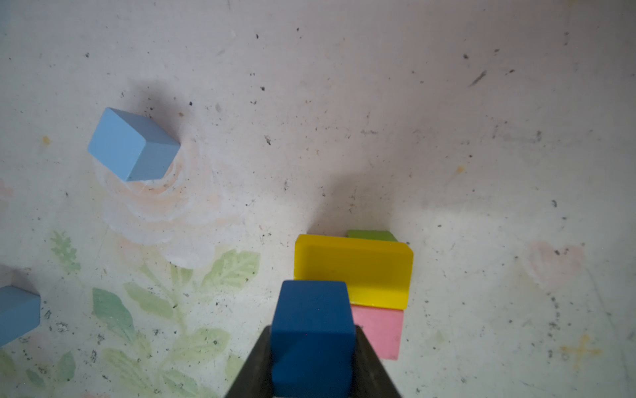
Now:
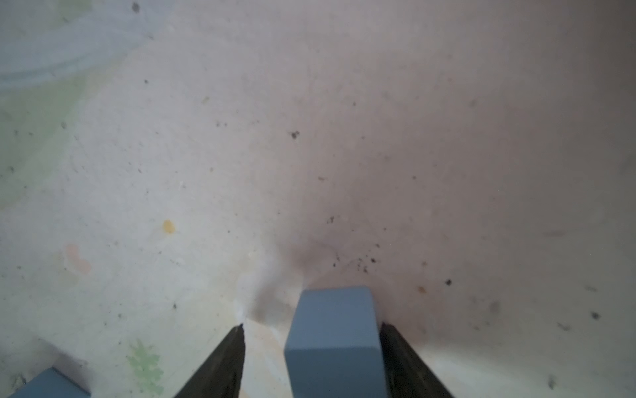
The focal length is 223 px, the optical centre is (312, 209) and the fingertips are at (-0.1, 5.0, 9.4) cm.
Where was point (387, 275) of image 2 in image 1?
[161, 114]
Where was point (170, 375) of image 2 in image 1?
[81, 250]
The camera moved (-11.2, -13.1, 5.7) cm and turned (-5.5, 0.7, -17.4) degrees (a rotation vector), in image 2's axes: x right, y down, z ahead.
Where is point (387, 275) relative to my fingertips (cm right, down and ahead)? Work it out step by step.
Same point in image 1: (161, 114)
Lens distortion: small
Corrected for the turn = (161, 114) rotated by (5.5, -0.7, 17.4) degrees = (189, 42)
Parallax in y = 42 - 275 = -233 px
Pixels from centre = 42 - 209 = -167 px
Depth = (focal length × move down - pixels from centre × move ahead) / parallax = (223 × (-13.1) - (-167) × 5.7) / (-233) = (-2921.3 - (-951.9)) / (-233) = -1969.4 / (-233) = 8.5 cm
Right of the camera ≈ 2.9 cm
Down from the camera ≈ 2.3 cm
Offset = (right, down, depth) - fingertips = (2.9, 2.3, 8.5) - (-0.1, 5.0, 9.4) = (3.0, -2.7, -0.9) cm
Between the fingers? no
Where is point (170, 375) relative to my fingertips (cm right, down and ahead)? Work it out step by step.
Same point in image 1: (81, 250)
Lens distortion: small
Corrected for the turn = (81, 250) rotated by (5.5, -0.7, 17.4) degrees = (76, 157)
Parallax in y = 157 - 375 = -218 px
Pixels from centre = 157 - 209 = -52 px
Depth = (focal length × move down - pixels from centre × move ahead) / parallax = (223 × (-13.1) - (-52) × 5.7) / (-218) = (-2921.3 - (-296.4)) / (-218) = -2624.9 / (-218) = 12.0 cm
Right of the camera ≈ -7.6 cm
Down from the camera ≈ 8.3 cm
Offset = (right, down, depth) - fingertips = (-7.6, 8.3, 12.0) - (-0.1, 5.0, 9.4) = (-7.5, 3.3, 2.6) cm
Between the fingers? no
